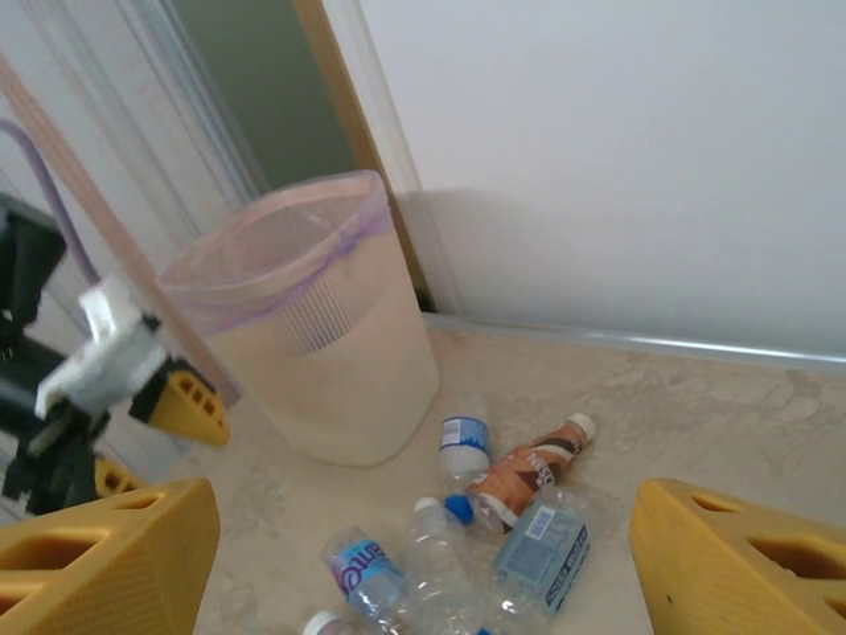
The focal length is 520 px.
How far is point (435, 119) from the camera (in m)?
0.755
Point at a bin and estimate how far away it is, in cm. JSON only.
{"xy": [331, 384], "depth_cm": 58.1}
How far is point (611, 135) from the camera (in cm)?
63.0
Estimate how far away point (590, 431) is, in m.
0.573
